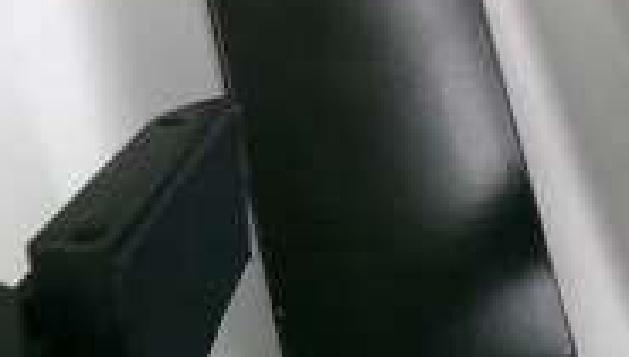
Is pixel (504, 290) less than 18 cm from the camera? yes
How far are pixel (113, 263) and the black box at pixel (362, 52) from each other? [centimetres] I get 7.2 cm.
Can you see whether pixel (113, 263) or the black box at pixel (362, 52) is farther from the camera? The farther one is the black box at pixel (362, 52).
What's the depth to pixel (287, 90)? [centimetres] Estimated at 12.7 cm.
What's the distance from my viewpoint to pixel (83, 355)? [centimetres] Depth: 7.2 cm.
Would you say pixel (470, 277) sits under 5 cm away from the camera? no
